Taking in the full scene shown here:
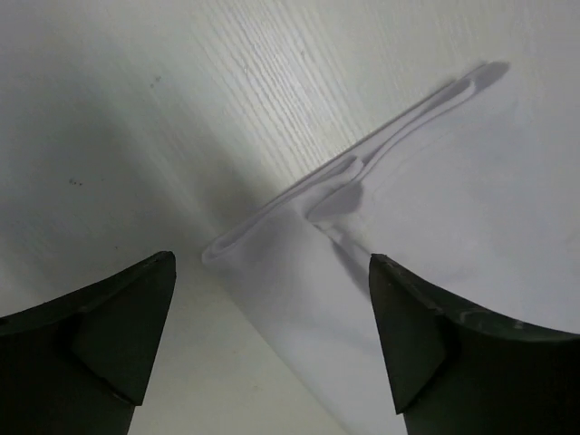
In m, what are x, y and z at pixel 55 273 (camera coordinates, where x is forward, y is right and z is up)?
(0.182, -0.118, -0.027)

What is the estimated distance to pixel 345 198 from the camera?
0.21m

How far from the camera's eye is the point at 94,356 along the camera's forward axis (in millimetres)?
88

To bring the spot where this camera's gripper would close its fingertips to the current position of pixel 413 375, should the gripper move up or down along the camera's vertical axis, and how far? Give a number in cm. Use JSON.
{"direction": "down", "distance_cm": 2.6}

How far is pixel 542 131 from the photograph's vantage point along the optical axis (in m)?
0.22

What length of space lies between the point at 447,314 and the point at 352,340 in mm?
172

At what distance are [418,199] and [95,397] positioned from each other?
192 mm

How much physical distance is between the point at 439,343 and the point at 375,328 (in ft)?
0.56

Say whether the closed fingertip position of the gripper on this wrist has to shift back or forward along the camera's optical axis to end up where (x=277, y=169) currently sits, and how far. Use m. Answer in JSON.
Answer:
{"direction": "forward", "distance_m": 0.042}

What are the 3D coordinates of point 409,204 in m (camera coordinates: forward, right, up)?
(0.217, 0.077, 0.010)

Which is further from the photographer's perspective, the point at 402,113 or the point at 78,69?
the point at 402,113

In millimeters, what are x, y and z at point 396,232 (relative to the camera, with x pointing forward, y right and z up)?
(222, 71, -7)

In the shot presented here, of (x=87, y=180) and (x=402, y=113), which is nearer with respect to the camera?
(x=87, y=180)

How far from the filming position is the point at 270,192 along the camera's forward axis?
195mm

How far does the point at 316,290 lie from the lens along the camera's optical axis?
222mm

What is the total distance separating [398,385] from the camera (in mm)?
110

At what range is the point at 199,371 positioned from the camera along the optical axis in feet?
0.73

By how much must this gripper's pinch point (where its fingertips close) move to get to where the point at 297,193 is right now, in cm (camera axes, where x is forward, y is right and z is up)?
(4.9, 1.3, 3.2)

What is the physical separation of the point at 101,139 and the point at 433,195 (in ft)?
0.62

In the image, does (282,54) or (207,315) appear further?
(207,315)

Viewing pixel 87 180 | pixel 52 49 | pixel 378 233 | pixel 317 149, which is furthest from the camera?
pixel 378 233

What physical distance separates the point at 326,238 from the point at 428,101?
96 millimetres

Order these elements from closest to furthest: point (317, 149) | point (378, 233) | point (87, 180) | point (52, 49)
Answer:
1. point (52, 49)
2. point (87, 180)
3. point (317, 149)
4. point (378, 233)

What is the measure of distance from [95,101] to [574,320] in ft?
1.23

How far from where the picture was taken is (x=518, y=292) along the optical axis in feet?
0.87

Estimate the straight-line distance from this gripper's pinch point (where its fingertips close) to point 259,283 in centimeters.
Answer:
6.6

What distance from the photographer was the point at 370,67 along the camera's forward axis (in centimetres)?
18.5
